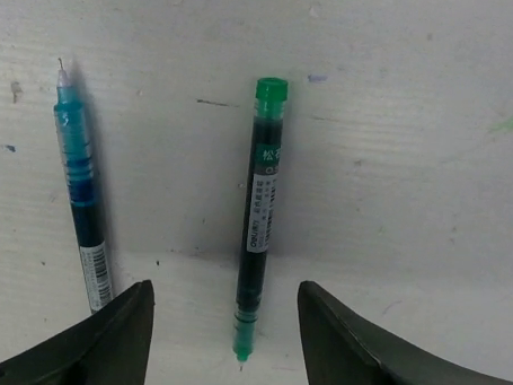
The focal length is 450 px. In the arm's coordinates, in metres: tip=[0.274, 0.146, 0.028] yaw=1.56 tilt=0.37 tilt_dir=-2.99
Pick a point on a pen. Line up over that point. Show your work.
Pen: at (271, 93)
Going straight down, the gripper lands at: (228, 239)
Gap right in the image ≈ 0.012 m
Gap up in the image ≈ 0.056 m
Image right, in the arm's axes = (cos(yaw), sin(yaw)) = (cos(1.56), sin(1.56)) = (0.011, 1.000)
Image up, in the arm's axes = (-sin(yaw), cos(yaw)) = (-1.000, 0.011)
Move = gap right × image right + gap up × image up = 0.012 × (0.011, 1.000) + 0.056 × (-1.000, 0.011) = (-0.056, 0.013) m
Target = tip + move = (0.274, 0.146) + (-0.056, 0.013) = (0.218, 0.159) m
Length of the move = √((-0.056)² + 0.013²) = 0.057 m
Lined up to begin with (within 0.02 m)? 0.057 ≥ 0.02, so no
